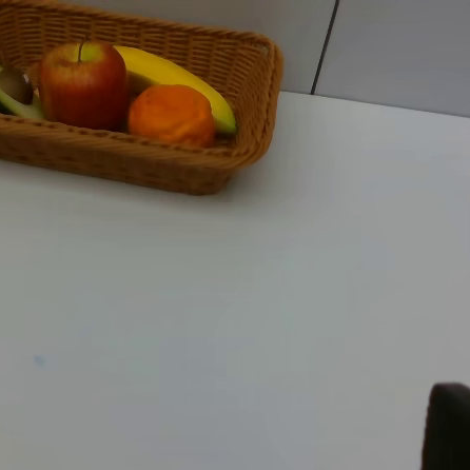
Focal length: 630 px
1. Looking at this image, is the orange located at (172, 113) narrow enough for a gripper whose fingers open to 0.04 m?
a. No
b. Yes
a. No
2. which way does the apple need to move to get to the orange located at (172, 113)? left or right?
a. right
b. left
a. right
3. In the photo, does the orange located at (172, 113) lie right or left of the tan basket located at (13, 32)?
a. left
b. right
b. right
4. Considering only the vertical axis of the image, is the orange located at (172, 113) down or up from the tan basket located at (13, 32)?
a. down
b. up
a. down
